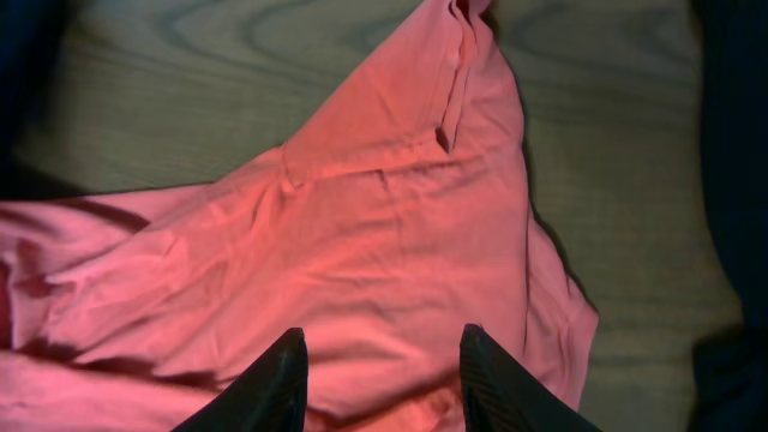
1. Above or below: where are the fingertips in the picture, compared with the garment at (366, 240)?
Below.
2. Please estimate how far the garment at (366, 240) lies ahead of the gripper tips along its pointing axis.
Around 21.0 centimetres.
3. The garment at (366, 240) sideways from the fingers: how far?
Left: 1.3 centimetres.
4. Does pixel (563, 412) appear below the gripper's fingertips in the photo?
Yes.
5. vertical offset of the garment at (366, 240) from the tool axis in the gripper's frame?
Down: 8.1 centimetres.
